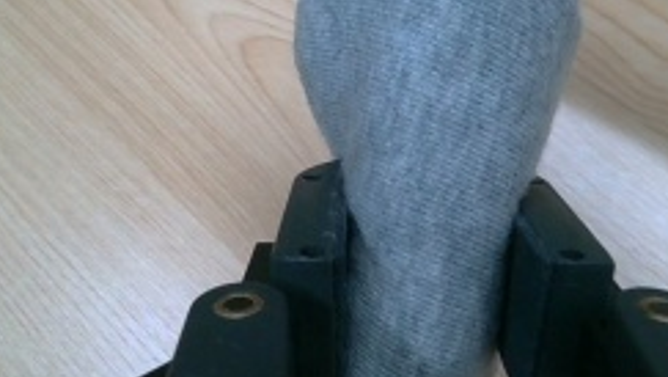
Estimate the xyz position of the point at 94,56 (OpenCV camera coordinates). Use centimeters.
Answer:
(-7.3, -4.0, 18.7)

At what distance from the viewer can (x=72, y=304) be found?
0.159m

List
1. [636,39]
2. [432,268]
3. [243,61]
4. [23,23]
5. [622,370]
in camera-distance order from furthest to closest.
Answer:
[23,23], [243,61], [636,39], [432,268], [622,370]

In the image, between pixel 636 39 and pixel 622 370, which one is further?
pixel 636 39

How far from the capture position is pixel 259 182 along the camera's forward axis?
160 millimetres

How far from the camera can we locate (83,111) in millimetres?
180

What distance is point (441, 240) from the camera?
0.277ft

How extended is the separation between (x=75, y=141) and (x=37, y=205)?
2.1 cm

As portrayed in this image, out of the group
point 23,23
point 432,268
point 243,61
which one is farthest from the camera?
point 23,23

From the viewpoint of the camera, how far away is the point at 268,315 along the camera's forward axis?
70mm

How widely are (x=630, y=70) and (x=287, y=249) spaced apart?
114 mm

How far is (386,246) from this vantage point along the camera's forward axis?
87mm

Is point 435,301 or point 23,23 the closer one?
point 435,301

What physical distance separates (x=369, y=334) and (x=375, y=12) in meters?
0.046

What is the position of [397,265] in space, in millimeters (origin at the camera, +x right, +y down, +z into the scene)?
(9, 11, 86)

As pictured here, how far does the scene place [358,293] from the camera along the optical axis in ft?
0.293

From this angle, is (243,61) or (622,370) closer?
(622,370)

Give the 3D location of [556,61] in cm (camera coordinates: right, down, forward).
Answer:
(3.2, -1.8, 8.5)

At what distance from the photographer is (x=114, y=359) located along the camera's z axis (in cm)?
15.1

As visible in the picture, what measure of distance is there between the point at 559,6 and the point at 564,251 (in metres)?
0.034

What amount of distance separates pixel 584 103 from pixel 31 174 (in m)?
0.154

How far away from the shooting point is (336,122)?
0.094 meters

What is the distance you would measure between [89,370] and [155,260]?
31 millimetres
